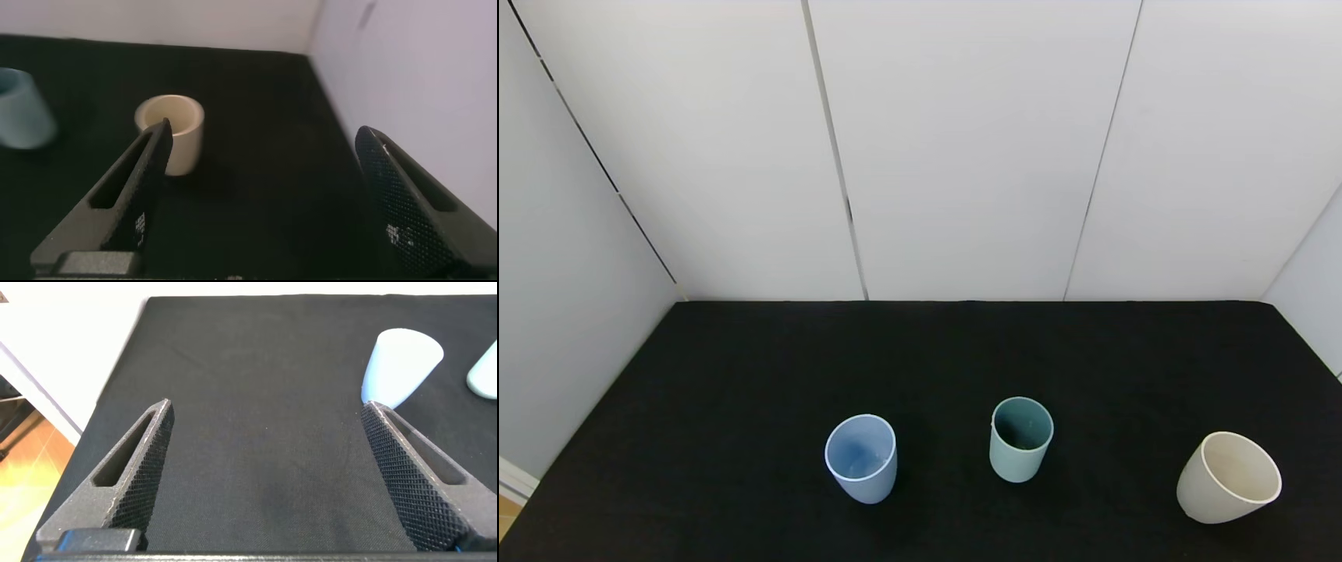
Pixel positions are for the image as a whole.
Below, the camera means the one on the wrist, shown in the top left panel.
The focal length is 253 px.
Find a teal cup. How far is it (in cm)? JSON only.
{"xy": [22, 108], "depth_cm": 34.5}
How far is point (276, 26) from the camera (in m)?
0.640
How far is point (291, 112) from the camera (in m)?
0.531
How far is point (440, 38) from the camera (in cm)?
32.5
